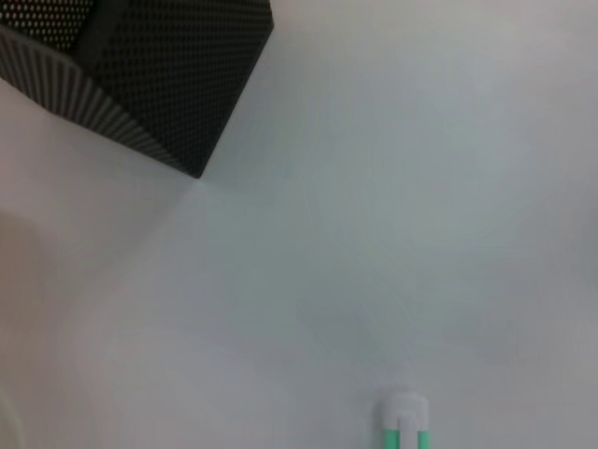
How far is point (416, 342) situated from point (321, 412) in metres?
0.043

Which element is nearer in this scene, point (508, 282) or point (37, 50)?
point (37, 50)

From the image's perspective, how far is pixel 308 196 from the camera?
8.65 inches

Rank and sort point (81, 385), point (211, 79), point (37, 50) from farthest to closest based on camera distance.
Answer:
point (81, 385), point (211, 79), point (37, 50)

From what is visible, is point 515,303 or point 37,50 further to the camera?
point 515,303

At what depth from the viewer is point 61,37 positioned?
0.220 m

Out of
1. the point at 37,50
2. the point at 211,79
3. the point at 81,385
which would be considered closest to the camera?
the point at 37,50

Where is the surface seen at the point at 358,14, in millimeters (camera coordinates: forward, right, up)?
(229, 26, 85)

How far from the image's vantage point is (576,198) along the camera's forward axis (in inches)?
8.36

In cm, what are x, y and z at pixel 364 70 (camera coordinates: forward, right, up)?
(22.6, 2.8, 6.2)

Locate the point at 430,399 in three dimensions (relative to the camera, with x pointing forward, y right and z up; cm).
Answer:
(20.6, 4.9, -6.2)

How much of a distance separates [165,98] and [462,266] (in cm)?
12.1

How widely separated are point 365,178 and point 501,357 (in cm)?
8.2

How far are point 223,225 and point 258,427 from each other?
76 mm

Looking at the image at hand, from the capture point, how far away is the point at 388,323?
21.1cm

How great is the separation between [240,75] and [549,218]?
0.417ft

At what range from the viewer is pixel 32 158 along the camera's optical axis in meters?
0.230

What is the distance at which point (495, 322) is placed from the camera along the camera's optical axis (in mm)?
208

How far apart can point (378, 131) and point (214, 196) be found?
6.9cm

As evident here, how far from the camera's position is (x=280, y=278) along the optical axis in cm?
21.6

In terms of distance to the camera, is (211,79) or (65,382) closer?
(211,79)

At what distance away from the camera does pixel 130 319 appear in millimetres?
218

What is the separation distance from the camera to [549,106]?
218mm
